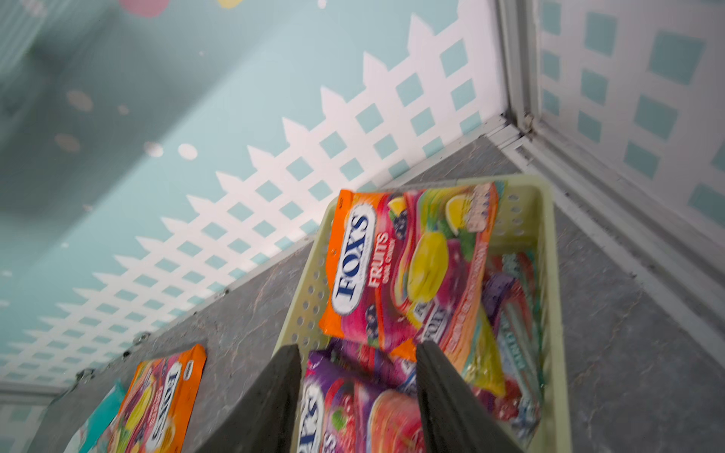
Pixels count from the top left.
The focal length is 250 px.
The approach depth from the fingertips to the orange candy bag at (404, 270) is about 10.7 centimetres.
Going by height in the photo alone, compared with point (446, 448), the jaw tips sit higher.
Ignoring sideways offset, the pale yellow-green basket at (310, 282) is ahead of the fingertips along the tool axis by 15.1 centimetres.
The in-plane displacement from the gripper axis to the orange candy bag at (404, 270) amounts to 3.8 centimetres right and 3.9 centimetres down.
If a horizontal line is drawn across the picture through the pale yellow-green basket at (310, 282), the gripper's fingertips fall below it.
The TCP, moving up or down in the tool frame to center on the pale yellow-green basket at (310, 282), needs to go 8.8 centimetres down.
